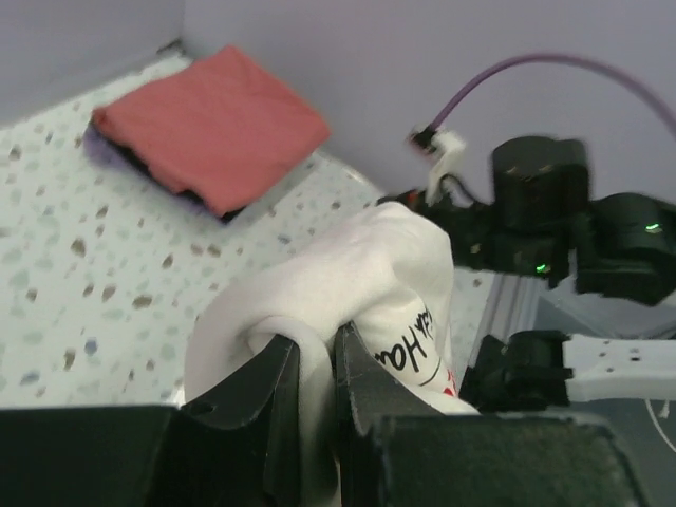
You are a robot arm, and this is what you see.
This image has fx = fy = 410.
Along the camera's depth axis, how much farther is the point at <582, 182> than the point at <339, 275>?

15.2 cm

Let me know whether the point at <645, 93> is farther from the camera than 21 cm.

Yes

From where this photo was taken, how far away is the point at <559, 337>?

47.9 cm

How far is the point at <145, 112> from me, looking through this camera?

51.7 cm

